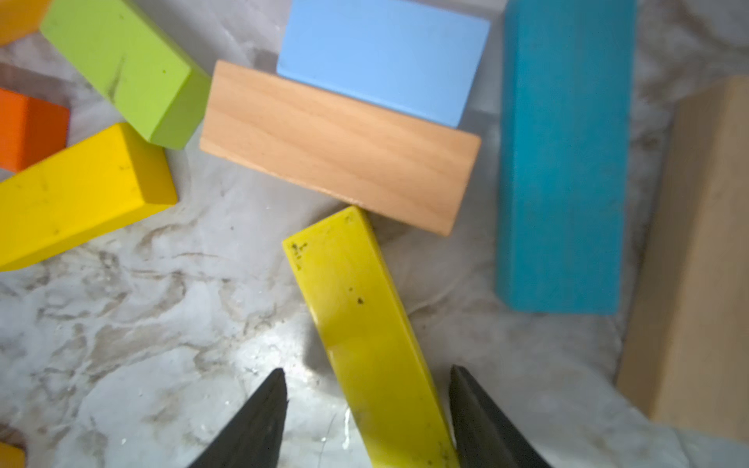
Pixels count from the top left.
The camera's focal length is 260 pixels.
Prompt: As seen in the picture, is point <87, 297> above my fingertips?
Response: Yes.

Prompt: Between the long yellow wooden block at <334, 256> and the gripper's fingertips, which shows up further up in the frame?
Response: The long yellow wooden block at <334, 256>.

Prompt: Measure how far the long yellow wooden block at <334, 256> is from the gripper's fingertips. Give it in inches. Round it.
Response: 2 in.

